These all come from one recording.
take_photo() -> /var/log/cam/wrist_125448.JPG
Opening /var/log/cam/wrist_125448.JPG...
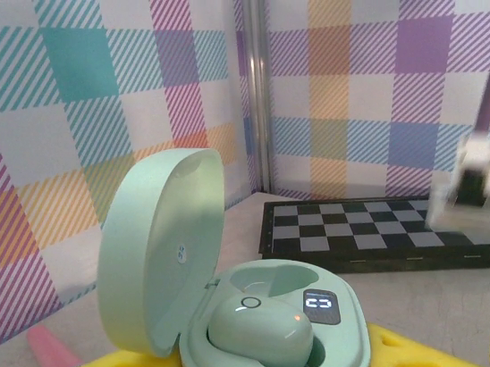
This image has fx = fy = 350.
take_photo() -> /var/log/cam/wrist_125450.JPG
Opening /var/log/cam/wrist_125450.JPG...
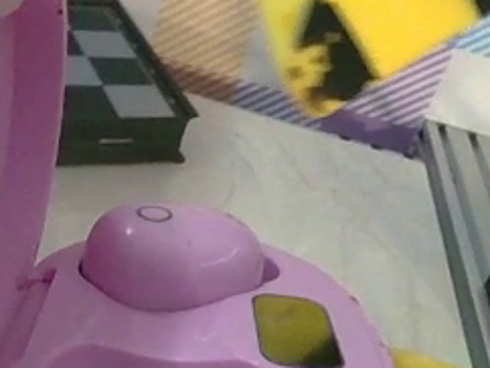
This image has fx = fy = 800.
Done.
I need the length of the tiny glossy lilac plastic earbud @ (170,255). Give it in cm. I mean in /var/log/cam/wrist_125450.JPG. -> It's about 2.1 centimeters long.
